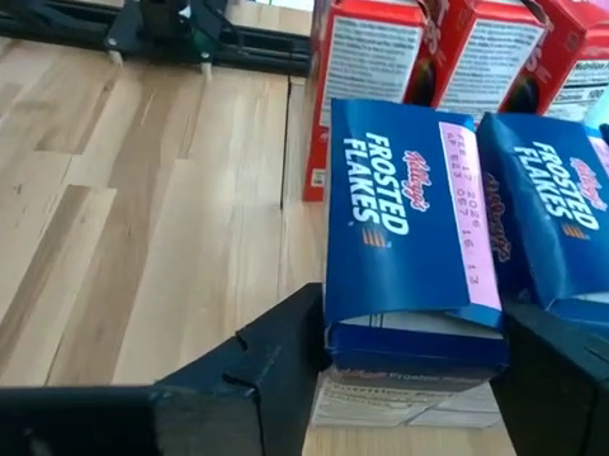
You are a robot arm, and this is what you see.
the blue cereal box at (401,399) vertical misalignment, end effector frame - 2.9cm down
